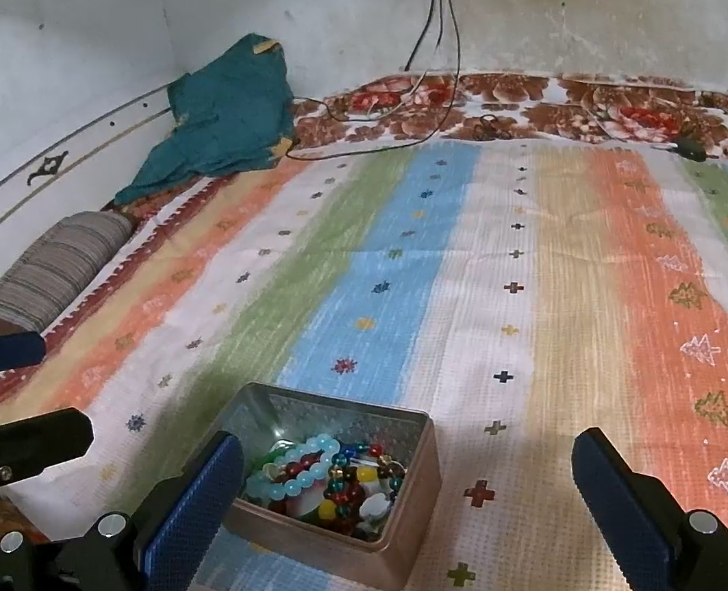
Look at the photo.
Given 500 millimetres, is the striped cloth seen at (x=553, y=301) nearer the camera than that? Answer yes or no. Yes.
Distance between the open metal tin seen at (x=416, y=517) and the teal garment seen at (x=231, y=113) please Close to 1059 millimetres.
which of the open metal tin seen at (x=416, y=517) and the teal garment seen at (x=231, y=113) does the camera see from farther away I'd go with the teal garment.
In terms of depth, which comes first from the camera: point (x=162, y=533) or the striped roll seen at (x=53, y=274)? Point (x=162, y=533) is closer to the camera.
